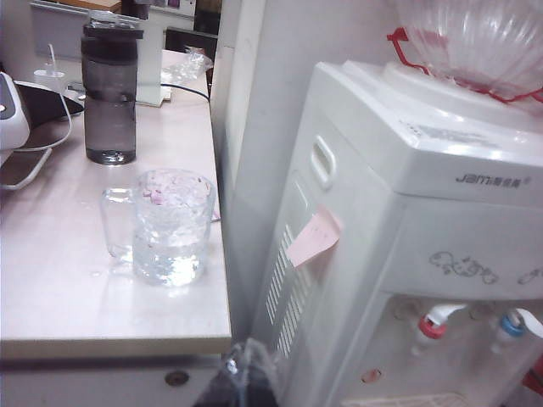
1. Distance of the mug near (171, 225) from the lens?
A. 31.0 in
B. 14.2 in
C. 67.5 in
B
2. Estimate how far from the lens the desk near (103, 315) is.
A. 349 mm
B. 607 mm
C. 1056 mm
A
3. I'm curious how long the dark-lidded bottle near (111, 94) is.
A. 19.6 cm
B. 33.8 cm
A
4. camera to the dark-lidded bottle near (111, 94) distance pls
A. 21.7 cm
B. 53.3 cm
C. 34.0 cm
B
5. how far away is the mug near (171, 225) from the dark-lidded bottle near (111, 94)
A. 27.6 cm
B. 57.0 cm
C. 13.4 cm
A
